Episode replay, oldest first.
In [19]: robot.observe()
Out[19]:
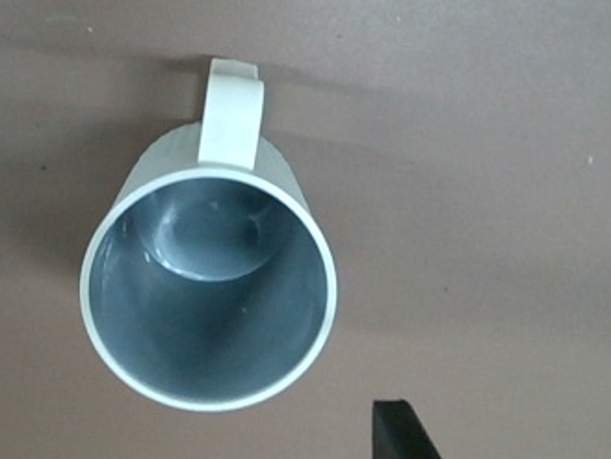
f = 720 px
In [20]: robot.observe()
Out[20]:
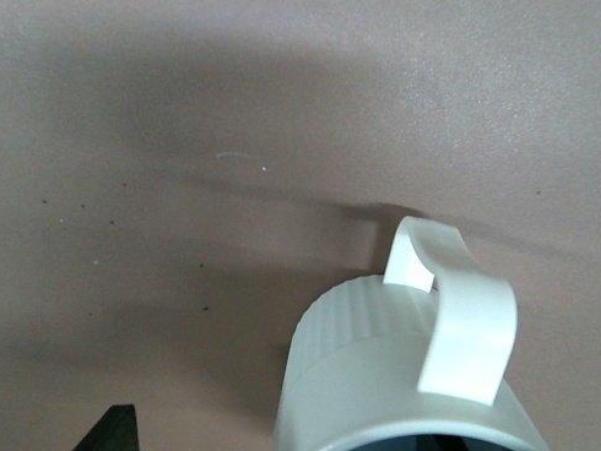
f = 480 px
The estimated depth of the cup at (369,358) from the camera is 12.8 cm.
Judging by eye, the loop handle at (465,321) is 10.2 cm from the camera.
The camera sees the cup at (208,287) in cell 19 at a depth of 33.0 cm.
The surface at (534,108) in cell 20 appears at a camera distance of 17.1 cm.
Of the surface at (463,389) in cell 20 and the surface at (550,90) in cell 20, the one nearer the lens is the surface at (463,389) in cell 20.
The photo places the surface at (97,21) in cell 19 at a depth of 28.7 cm.
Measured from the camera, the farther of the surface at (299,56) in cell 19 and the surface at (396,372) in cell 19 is the surface at (396,372) in cell 19.
